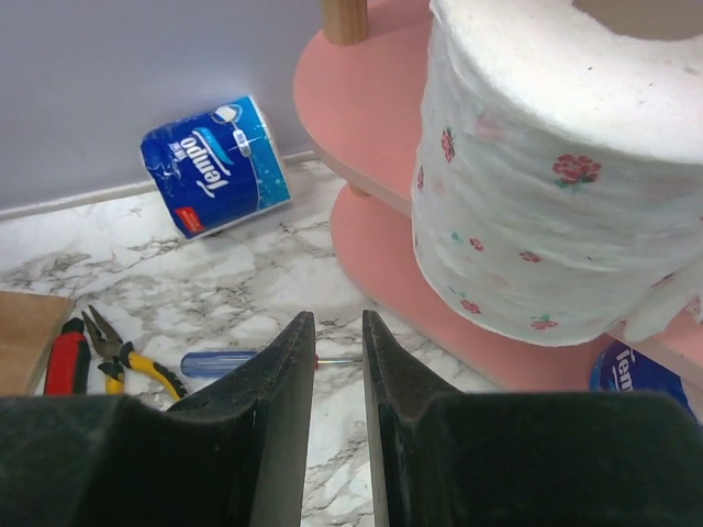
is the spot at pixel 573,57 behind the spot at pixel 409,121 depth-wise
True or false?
False.

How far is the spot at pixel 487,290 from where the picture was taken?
The distance from the camera to the spot at pixel 487,290 comes out to 0.157 meters.

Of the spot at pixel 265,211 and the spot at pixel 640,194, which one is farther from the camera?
Between the spot at pixel 640,194 and the spot at pixel 265,211, the more distant from the lens is the spot at pixel 265,211.

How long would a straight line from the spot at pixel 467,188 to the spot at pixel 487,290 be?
The real-world distance between the spot at pixel 467,188 and the spot at pixel 487,290 is approximately 0.048 meters.

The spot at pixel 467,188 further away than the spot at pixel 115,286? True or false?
False.

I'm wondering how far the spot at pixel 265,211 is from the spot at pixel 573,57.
Measured in 3D, the distance from the spot at pixel 573,57 to the spot at pixel 265,211 is 0.397 meters.

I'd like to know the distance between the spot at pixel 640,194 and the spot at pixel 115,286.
Taking depth into account, the spot at pixel 640,194 and the spot at pixel 115,286 are 0.460 meters apart.

